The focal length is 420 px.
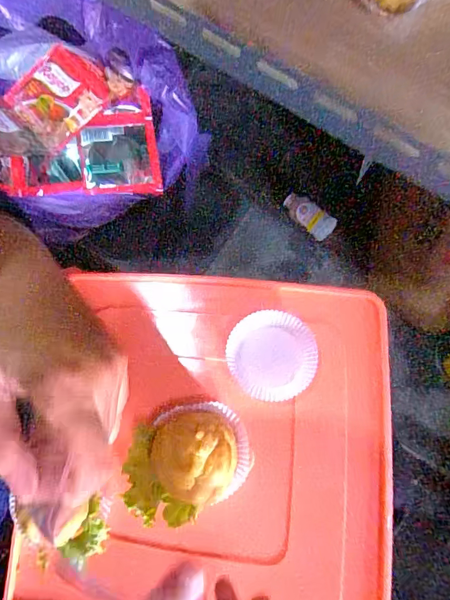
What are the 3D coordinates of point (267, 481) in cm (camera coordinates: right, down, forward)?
(3.5, 15.0, 35.0)

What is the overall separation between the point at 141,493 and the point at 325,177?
0.396 meters

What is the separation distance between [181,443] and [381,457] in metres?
0.165

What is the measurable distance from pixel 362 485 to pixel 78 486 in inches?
9.89

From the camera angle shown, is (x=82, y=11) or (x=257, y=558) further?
(x=82, y=11)

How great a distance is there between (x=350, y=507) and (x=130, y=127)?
1.322 feet

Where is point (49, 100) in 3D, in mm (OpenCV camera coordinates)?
(-171, -194, 398)

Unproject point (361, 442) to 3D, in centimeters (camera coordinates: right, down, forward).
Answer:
(11.1, 11.6, 35.0)

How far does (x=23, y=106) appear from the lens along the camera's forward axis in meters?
0.401

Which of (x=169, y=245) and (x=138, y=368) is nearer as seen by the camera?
(x=138, y=368)

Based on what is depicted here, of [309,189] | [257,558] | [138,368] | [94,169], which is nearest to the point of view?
[257,558]

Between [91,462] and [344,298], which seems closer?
[91,462]

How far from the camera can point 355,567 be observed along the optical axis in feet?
1.068

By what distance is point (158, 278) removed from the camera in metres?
0.380

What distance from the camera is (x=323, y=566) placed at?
0.329 m

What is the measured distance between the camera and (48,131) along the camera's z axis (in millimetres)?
399

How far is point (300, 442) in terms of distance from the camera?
0.359m

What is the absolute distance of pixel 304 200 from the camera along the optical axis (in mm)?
542

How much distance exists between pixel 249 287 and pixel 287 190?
21.3 cm

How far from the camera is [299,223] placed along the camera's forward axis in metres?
0.568

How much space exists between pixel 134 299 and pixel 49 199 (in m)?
0.154

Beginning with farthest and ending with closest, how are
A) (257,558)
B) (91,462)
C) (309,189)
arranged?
1. (309,189)
2. (257,558)
3. (91,462)

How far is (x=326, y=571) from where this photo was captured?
1.072ft
